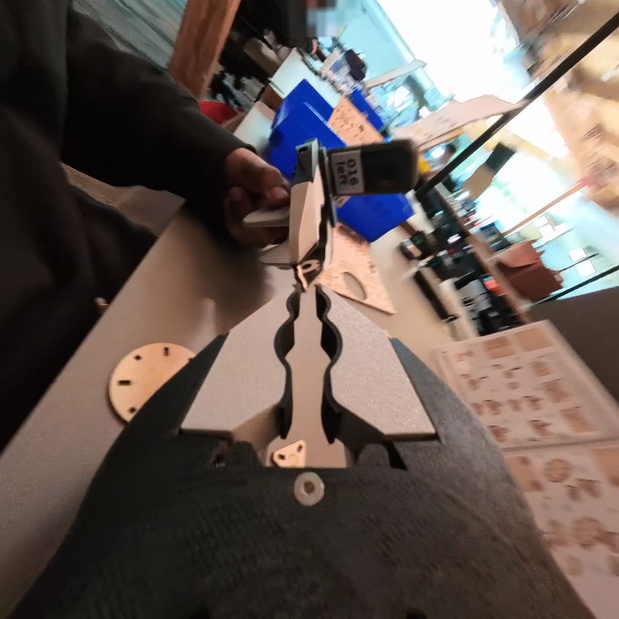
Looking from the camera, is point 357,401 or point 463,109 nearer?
point 357,401

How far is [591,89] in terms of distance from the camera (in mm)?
4314

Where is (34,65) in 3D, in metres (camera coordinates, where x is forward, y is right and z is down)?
(0.145, -0.154, -0.136)

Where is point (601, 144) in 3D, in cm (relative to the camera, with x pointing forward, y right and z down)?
(471.7, 530.2, -299.5)

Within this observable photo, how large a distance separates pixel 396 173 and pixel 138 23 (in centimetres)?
310.2

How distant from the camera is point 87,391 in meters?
0.135

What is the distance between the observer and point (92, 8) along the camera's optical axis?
1.697 m

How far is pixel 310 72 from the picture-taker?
127.7 cm

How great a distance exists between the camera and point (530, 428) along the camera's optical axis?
33.8 cm

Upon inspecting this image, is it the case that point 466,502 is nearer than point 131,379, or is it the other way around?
point 466,502

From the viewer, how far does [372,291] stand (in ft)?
1.400

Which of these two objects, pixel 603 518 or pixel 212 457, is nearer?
pixel 212 457

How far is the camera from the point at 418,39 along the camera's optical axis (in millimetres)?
4521

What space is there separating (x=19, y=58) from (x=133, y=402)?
19.3 centimetres

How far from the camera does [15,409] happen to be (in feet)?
0.395

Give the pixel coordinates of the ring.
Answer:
(308,267)

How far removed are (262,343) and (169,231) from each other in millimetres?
189

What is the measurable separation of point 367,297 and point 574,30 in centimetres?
647.6
